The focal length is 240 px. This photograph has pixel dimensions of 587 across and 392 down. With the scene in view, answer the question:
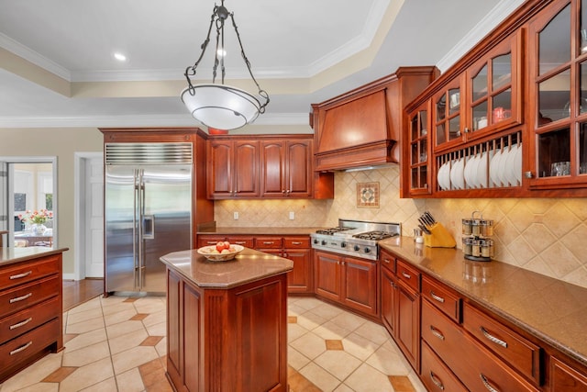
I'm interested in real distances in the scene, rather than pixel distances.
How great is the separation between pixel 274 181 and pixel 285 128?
99 cm

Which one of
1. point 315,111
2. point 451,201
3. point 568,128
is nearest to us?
point 568,128

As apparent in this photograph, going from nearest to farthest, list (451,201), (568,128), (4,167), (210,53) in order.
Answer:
(568,128)
(451,201)
(210,53)
(4,167)

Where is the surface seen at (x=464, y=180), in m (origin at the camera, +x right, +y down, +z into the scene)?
(1.23, -0.11, 1.71)

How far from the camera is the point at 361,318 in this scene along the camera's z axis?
2.76 meters

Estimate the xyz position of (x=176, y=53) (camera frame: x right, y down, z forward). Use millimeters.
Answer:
(-1355, -1648, 2760)

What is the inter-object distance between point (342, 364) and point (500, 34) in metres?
2.55

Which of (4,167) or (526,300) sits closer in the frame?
(526,300)

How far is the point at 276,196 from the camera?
3711mm

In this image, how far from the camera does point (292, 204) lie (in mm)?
3941

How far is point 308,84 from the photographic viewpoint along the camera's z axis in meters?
3.16

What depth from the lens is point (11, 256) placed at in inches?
75.2

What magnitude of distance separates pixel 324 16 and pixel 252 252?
2251 mm

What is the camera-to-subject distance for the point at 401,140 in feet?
8.46

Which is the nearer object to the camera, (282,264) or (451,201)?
(282,264)

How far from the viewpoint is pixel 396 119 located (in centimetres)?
263

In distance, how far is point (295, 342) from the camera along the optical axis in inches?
91.4

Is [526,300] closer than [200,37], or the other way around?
[526,300]

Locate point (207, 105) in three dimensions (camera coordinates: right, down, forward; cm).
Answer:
(-55, -58, 152)

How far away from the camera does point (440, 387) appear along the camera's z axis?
1.49 metres

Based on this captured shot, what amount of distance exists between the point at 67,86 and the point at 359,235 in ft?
14.1

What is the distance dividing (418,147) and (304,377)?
2.28m

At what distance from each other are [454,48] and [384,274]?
225 centimetres
